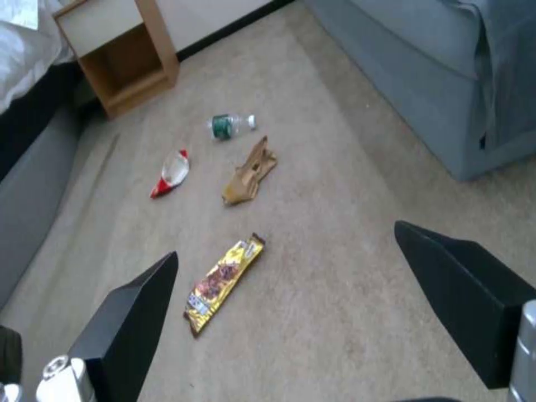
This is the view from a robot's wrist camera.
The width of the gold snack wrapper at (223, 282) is 2.6 inches.
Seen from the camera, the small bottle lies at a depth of 36.5 inches.
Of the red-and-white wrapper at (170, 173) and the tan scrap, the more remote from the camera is the red-and-white wrapper.
